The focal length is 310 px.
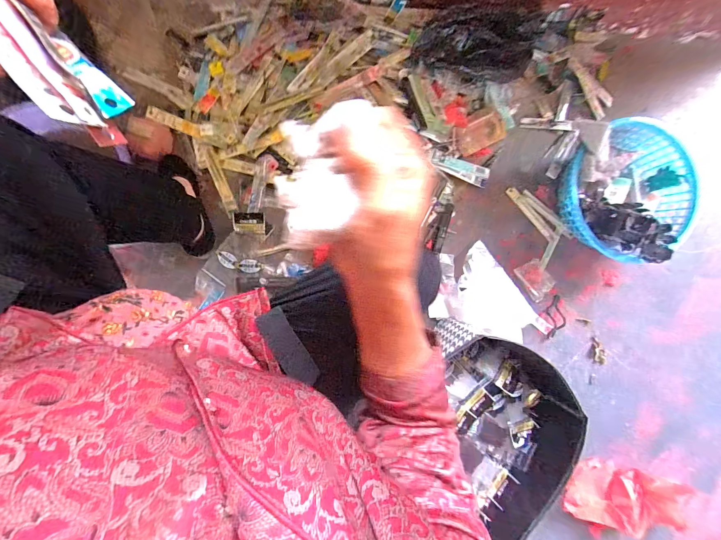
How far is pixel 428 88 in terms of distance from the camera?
2.414ft

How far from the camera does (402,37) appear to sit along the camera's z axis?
28.83 inches

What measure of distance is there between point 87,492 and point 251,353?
20.8cm

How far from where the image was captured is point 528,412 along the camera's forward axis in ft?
2.32

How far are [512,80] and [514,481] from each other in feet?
3.07

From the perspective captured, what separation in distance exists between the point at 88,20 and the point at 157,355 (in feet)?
3.05

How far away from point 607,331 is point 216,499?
0.93m

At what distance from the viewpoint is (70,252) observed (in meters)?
0.36

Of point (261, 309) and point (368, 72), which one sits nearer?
point (261, 309)

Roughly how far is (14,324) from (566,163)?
101.8cm

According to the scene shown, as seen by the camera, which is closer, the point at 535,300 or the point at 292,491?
the point at 292,491

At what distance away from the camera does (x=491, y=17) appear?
706 mm

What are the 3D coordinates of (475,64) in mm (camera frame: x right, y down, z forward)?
(276, -494, 750)

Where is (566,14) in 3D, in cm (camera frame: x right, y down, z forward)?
(50.3, -62.5, 76.6)

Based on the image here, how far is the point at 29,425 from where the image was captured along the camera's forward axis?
0.14 meters

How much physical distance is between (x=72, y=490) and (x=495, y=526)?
31.24 inches

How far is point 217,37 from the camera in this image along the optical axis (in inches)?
28.18

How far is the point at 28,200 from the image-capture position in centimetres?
32.6

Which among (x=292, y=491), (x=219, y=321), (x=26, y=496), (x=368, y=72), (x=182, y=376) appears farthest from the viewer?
(x=368, y=72)

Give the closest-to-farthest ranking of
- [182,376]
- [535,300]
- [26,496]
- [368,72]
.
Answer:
[26,496]
[182,376]
[368,72]
[535,300]

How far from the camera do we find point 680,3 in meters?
0.74

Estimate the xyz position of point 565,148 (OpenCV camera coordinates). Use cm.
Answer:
(52.3, -31.0, 79.8)

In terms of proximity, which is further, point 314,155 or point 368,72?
point 368,72
